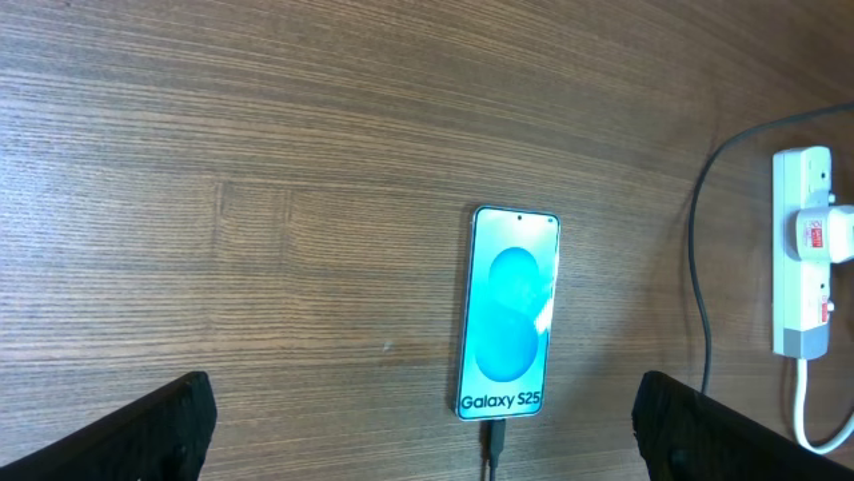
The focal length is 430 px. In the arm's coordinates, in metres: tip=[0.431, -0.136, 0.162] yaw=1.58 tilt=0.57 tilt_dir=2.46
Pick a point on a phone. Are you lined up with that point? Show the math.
Phone: at (514, 234)
Going straight down, the gripper lands at: (313, 290)
Error right in the image ~ 0.134 m
Error up in the image ~ 0.035 m
Image right, in the arm's axes = (cos(yaw), sin(yaw)) = (cos(1.58), sin(1.58)) = (-0.009, 1.000)
Image up, in the arm's axes = (-sin(yaw), cos(yaw)) = (-1.000, -0.009)
Move = error right * image right + error up * image up = 0.134 * (-0.009, 1.000) + 0.035 * (-1.000, -0.009) = (-0.036, 0.134) m
Goal = tip + move = (0.431, -0.136) + (-0.036, 0.134) = (0.395, -0.002) m
Distance to move = sqrt((-0.036)**2 + 0.134**2) = 0.139 m
Lined up (within 0.02 m)? 0.139 >= 0.02, so no
